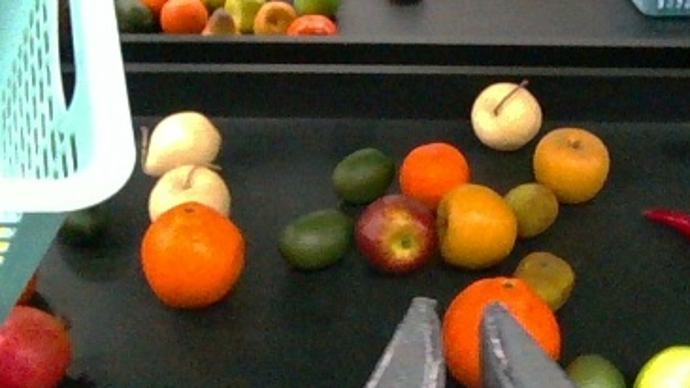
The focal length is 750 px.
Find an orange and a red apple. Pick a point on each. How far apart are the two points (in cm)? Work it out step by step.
Orange: pixel (191, 253), depth ≈ 67.8 cm
Red apple: pixel (396, 226), depth ≈ 73.2 cm
Gap in the image plane ≈ 18.7 cm
Depth gap = 73.2 − 67.8 = 5.4 cm
Straight-line distance = √(gap in the image plane² + depth gap²) = √(18.7² + 5.4²) = 19.5 cm
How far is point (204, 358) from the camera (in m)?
0.665
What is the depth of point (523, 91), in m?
0.958
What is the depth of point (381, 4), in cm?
143.9
